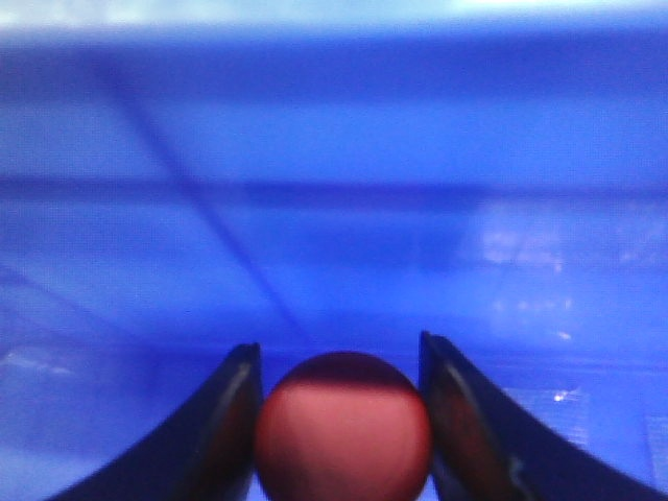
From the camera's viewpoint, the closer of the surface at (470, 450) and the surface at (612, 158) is the surface at (612, 158).
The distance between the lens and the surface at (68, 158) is 0.07 metres.
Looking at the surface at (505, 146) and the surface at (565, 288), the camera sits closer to the surface at (505, 146).
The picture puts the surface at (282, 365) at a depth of 0.17 metres.
